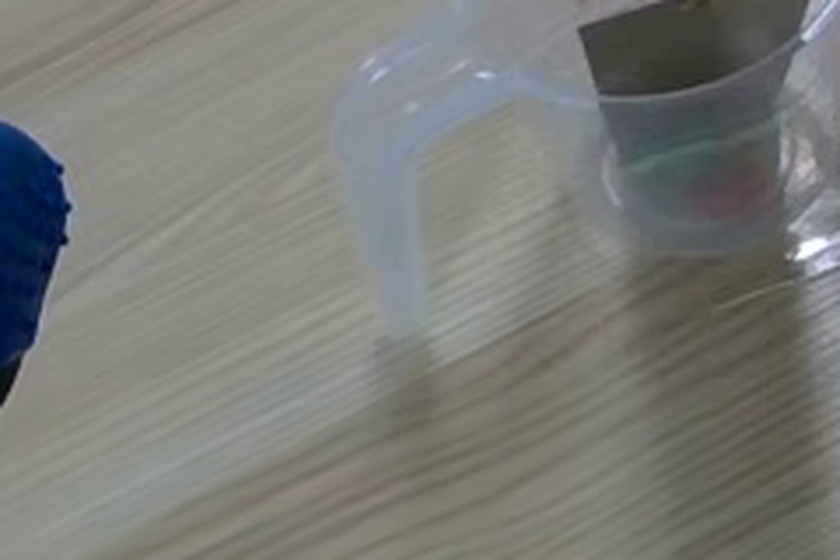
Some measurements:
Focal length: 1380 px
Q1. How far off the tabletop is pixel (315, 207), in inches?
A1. 0.0

